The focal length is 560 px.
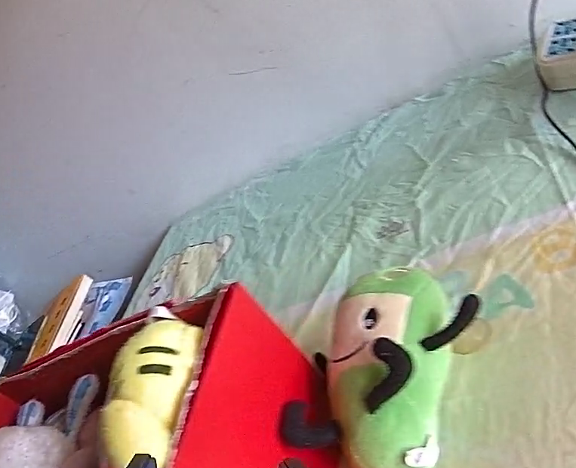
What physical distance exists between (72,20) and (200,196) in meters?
0.31

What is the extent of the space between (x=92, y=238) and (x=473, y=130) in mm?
648

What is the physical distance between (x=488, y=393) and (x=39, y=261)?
0.88 metres

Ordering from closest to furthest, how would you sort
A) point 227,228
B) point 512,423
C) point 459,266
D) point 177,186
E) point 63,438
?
1. point 512,423
2. point 63,438
3. point 459,266
4. point 227,228
5. point 177,186

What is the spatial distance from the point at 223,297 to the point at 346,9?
43.8 cm

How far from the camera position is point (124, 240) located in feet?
2.96

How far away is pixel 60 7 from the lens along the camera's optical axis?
0.65m

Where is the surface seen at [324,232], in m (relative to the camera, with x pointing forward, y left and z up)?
(0.558, -0.036, 0.002)

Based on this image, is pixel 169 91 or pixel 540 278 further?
pixel 169 91

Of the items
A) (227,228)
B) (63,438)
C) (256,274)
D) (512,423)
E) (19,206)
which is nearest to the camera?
(512,423)

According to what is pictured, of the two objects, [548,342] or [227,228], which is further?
[227,228]

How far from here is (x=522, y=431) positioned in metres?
0.27

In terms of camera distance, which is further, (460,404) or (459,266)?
(459,266)

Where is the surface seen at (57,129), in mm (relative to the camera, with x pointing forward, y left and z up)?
(780, 334, 164)

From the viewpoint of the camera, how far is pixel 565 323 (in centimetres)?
30.9

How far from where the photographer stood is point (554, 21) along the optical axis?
1.831ft

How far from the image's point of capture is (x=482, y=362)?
32.7 cm

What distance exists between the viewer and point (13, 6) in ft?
2.14

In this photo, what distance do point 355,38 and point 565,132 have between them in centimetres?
28.1

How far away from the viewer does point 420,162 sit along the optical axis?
0.55 m

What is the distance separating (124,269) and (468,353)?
72.1cm

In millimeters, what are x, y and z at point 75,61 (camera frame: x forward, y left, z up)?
(702, 277, 242)

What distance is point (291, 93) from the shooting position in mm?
689
